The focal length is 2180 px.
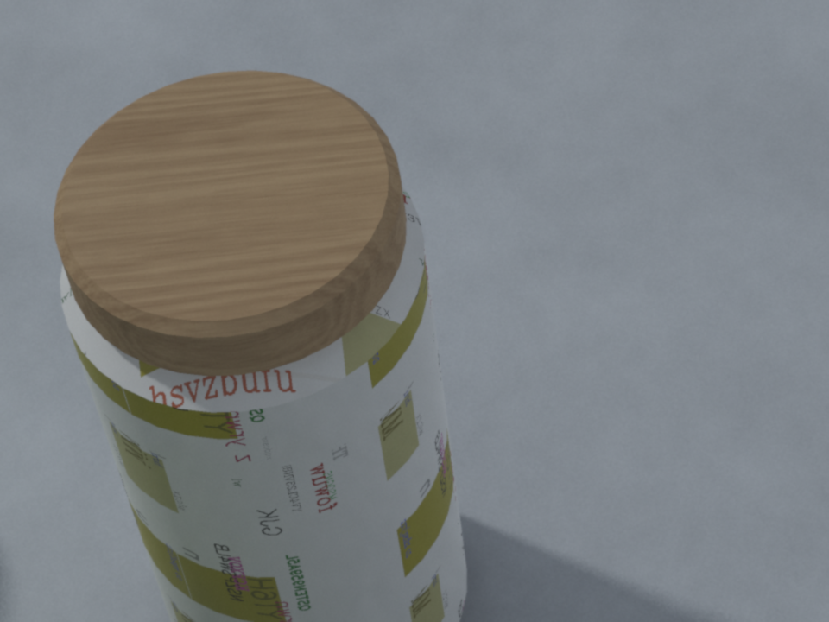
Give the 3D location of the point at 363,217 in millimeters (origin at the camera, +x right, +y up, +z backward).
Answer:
(-9, 16, -376)

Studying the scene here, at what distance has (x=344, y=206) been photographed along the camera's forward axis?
378 millimetres

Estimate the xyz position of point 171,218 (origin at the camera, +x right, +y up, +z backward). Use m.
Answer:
(-0.042, 0.016, -0.379)

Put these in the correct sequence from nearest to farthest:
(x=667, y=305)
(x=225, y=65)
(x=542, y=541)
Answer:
1. (x=542, y=541)
2. (x=667, y=305)
3. (x=225, y=65)

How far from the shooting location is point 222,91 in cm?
39.7

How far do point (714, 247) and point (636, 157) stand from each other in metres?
0.036

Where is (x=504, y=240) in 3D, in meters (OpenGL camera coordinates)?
(0.023, 0.018, -0.553)

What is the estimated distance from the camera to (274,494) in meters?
0.399

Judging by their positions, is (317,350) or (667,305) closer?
(317,350)

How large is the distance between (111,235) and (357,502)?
72 millimetres

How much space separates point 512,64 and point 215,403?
9.32 inches

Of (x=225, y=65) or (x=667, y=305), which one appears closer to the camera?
(x=667, y=305)

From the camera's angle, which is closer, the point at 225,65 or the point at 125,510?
the point at 125,510

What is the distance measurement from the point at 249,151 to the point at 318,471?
0.059 metres

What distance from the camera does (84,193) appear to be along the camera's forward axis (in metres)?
0.385

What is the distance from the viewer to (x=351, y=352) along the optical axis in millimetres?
381

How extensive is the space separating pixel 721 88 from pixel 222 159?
226 millimetres

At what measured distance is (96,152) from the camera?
0.391 m

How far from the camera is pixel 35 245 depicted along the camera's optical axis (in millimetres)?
566

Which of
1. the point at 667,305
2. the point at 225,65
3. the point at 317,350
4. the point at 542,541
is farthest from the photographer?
the point at 225,65

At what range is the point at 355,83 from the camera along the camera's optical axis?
0.592 metres

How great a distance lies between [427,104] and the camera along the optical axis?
585 mm
